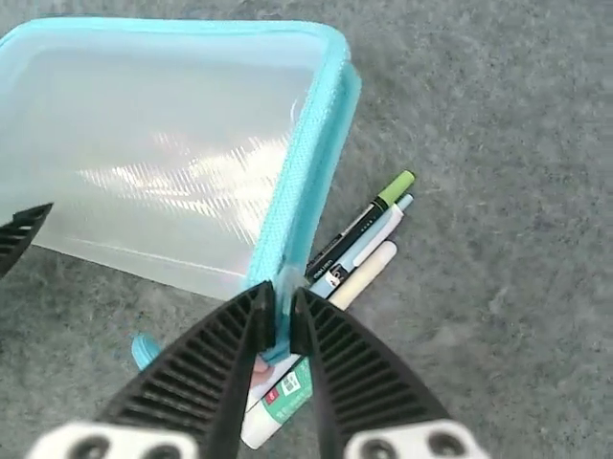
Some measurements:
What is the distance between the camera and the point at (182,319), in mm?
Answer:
270
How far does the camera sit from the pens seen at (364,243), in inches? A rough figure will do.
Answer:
11
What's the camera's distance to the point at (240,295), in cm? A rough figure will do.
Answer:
12
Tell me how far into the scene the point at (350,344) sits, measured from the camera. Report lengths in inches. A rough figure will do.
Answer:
4
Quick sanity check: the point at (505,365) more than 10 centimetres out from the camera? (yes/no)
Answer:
Yes.
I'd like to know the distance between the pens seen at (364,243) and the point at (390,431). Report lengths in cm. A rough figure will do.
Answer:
20
